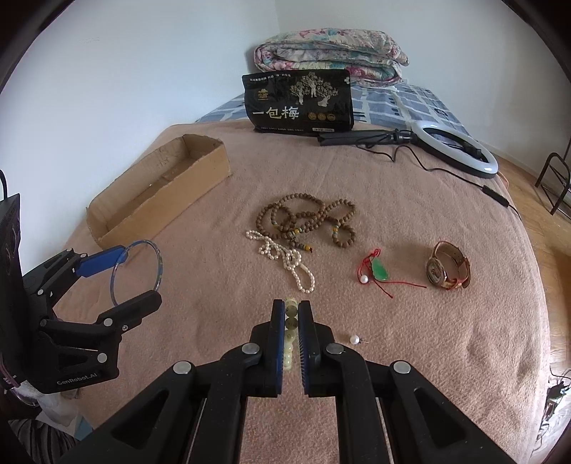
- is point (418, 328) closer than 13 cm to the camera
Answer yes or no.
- no
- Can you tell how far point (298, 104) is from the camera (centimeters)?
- 38 cm
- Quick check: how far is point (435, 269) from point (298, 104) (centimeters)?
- 40 cm
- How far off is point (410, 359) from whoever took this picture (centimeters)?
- 17 cm
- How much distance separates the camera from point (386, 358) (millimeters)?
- 171 mm
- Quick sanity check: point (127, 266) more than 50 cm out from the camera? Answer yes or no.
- no
